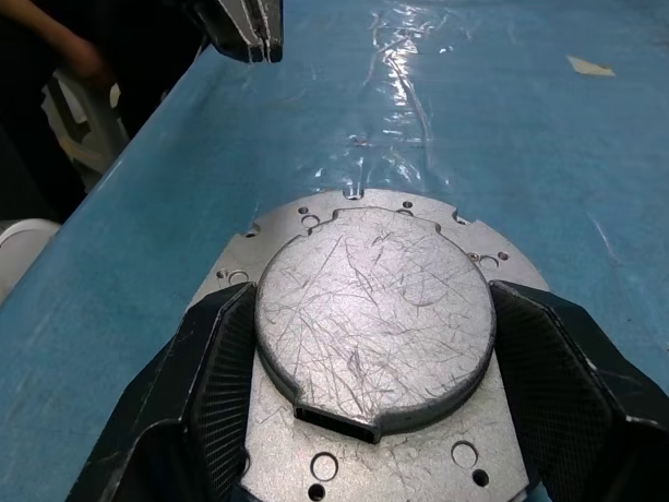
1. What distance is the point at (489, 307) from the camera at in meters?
0.095 m
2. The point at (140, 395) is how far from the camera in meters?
0.063 m
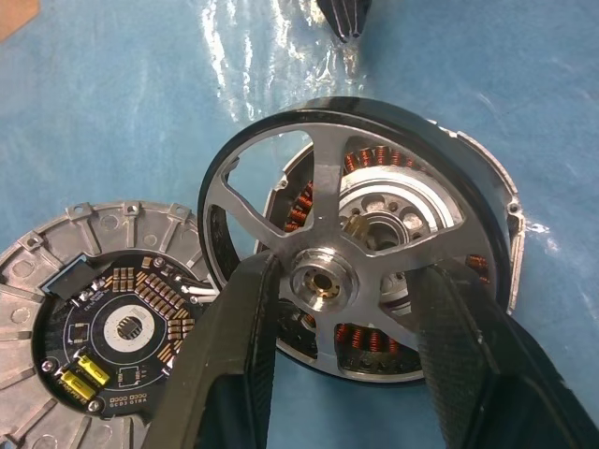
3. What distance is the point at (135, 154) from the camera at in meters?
0.237 m
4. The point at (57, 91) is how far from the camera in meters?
0.292 m
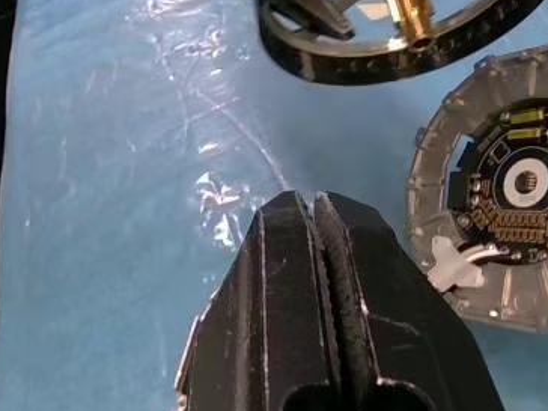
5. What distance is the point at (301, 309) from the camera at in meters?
0.069 m
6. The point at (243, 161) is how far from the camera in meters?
0.333 m
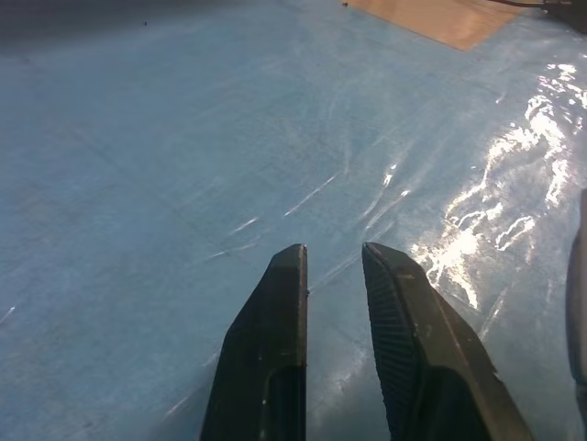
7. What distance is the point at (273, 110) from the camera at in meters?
0.243 m
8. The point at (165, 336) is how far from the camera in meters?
0.130 m
